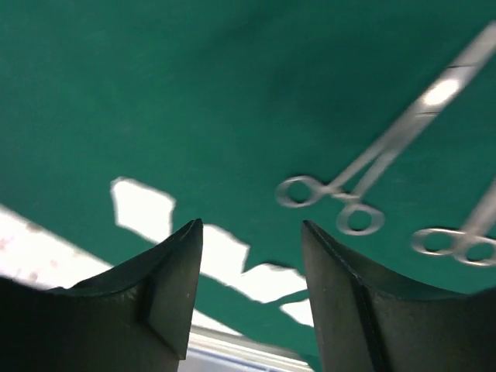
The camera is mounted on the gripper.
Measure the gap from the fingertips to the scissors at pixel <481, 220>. That's about 14.0 cm.
